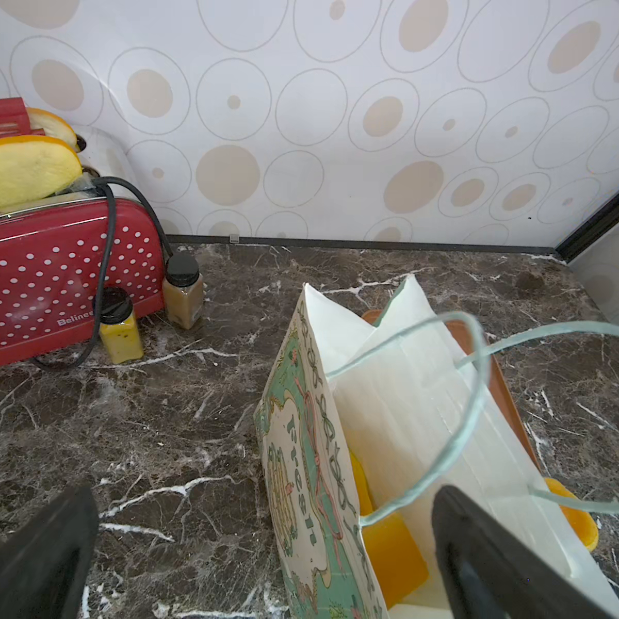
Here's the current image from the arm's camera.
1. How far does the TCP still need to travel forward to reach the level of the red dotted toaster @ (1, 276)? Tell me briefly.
The red dotted toaster @ (1, 276): 10.3 inches.
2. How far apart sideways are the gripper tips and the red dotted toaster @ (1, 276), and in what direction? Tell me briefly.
10.2 inches to the left, roughly.
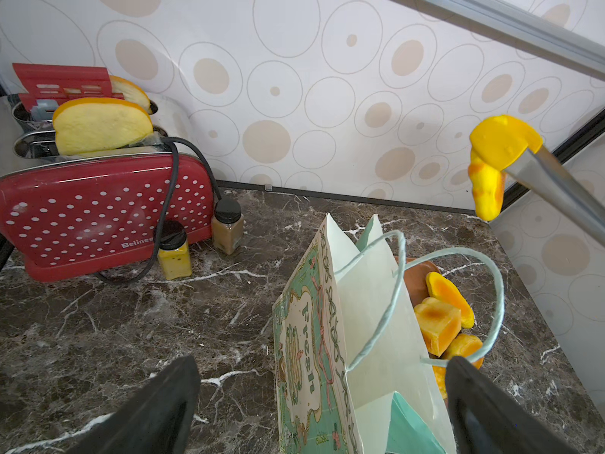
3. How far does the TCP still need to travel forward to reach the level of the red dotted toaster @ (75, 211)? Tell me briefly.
The red dotted toaster @ (75, 211): 9.0 inches.
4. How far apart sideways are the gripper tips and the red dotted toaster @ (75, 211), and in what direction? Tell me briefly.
11.9 inches to the left, roughly.
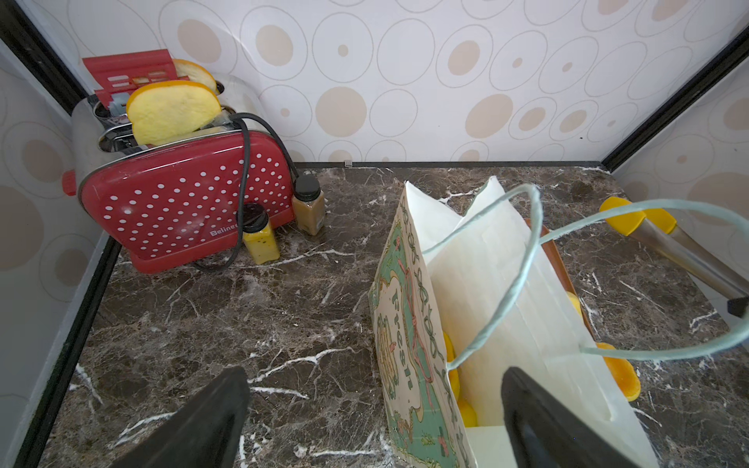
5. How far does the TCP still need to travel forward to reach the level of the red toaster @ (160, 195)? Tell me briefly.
The red toaster @ (160, 195): 9.8 inches.
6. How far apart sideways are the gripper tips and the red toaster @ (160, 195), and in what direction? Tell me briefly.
10.4 inches to the left, roughly.
